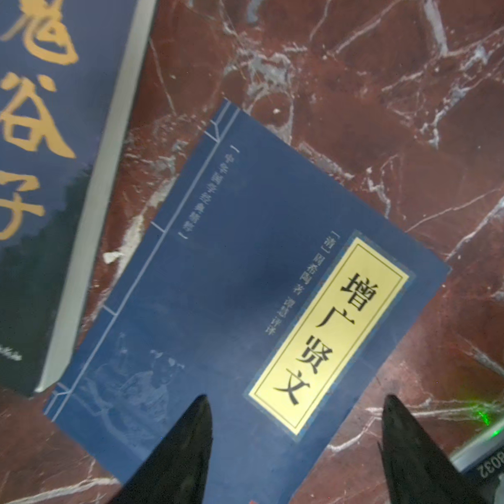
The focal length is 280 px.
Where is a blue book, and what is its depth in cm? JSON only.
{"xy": [272, 291], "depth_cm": 14.1}
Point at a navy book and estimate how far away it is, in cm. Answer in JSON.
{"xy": [20, 74], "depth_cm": 13.1}
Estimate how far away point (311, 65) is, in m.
0.139
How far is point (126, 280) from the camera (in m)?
0.146
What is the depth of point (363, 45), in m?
0.137
